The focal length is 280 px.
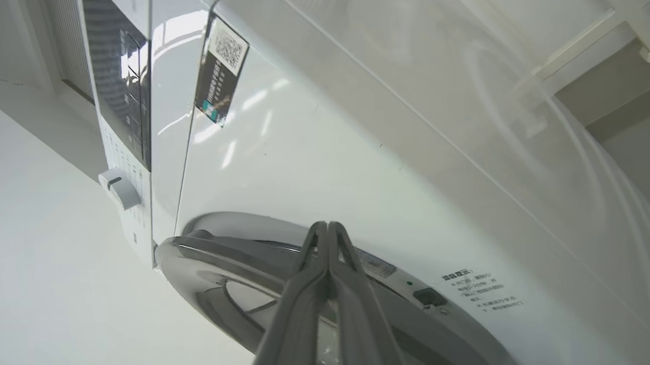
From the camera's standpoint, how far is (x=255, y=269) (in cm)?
18.8

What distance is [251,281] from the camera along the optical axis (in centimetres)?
18.8

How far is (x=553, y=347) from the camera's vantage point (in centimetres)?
16.9

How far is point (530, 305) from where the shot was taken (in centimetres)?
15.8

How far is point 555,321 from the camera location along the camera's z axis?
16.0cm
